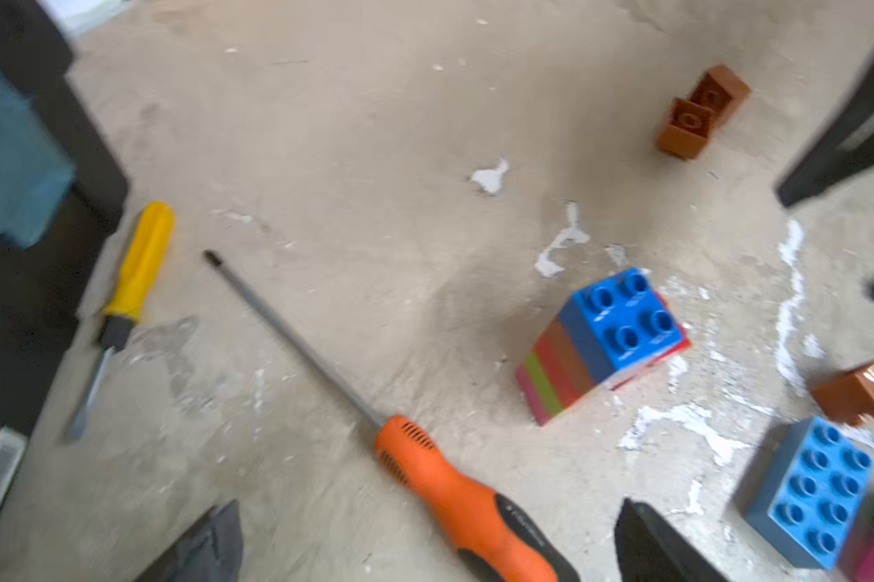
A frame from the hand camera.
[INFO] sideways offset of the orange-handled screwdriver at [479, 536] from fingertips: Right: 19 mm
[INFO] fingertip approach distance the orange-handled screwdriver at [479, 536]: 64 mm
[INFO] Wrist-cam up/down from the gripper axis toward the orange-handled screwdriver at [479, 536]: Down
